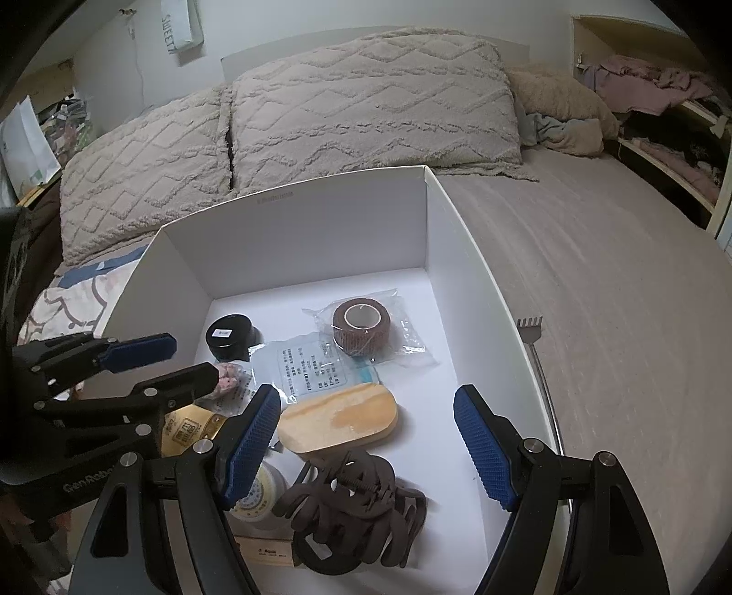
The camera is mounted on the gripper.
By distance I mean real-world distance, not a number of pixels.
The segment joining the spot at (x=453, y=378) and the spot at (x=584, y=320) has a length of 17.5 cm.
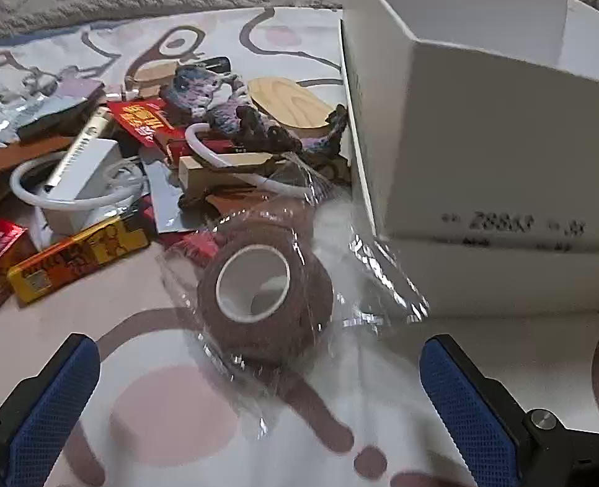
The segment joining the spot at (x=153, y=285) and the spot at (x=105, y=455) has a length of 8.1 cm.
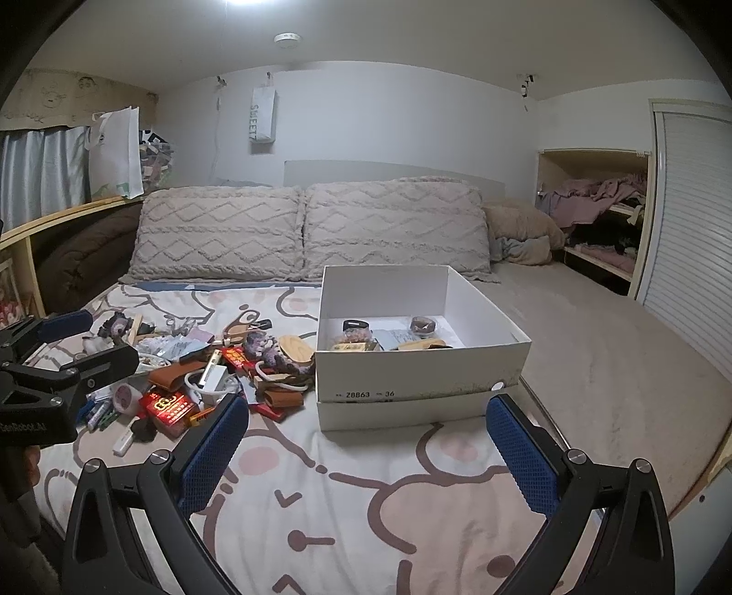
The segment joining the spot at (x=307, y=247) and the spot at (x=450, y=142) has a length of 95.4 cm.
